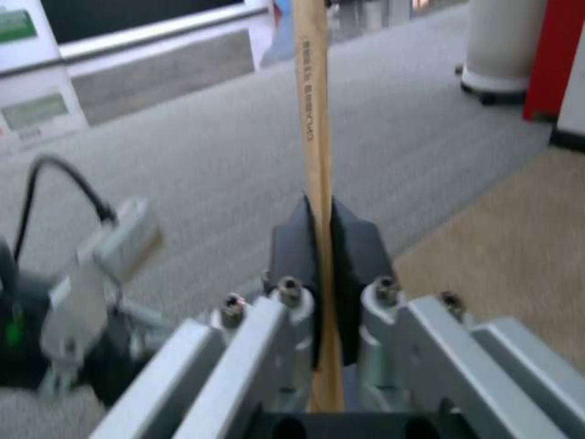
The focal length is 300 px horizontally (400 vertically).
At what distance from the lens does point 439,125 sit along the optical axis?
1406mm

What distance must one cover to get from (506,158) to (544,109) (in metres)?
0.243

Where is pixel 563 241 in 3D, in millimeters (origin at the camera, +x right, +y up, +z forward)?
(699, -42, 742)

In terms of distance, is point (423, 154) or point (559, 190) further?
point (423, 154)

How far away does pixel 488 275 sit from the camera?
2.332 ft

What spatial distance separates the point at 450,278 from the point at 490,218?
258 millimetres

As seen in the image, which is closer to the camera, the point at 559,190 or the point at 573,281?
the point at 573,281

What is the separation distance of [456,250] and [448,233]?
0.069 m

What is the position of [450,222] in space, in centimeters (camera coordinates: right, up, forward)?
(47.7, -0.8, 88.0)

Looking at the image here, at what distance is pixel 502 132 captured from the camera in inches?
48.58

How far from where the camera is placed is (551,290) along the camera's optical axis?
647 mm

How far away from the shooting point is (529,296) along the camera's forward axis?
645 millimetres

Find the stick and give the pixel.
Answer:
(311,91)

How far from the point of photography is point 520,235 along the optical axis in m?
0.786

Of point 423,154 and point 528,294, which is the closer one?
point 528,294

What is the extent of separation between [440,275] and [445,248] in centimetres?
9.6

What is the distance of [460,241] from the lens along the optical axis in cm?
81.2

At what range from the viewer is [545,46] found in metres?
1.068
